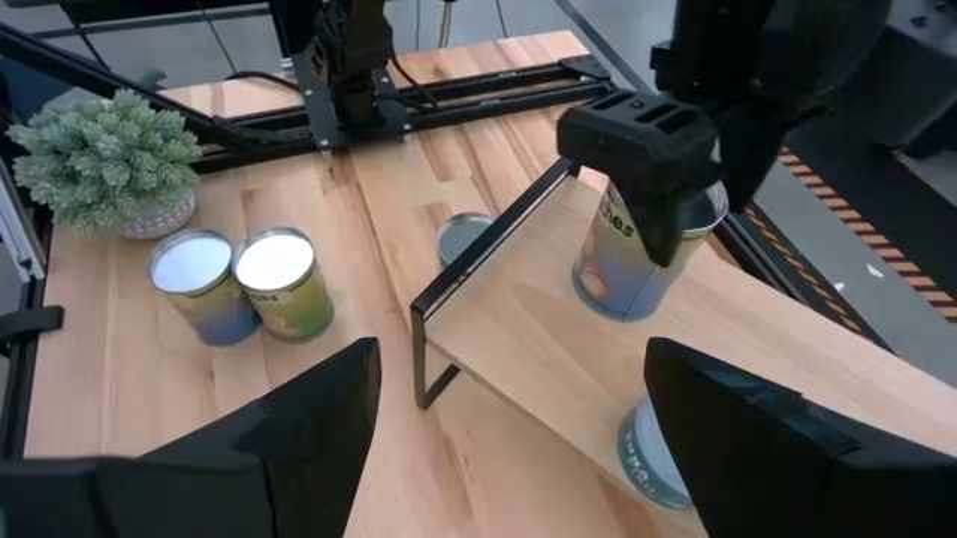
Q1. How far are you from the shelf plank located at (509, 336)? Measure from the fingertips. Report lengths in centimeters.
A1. 21.9

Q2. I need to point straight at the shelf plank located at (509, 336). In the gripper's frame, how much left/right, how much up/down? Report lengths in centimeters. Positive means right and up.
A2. [1.2, -10.0]

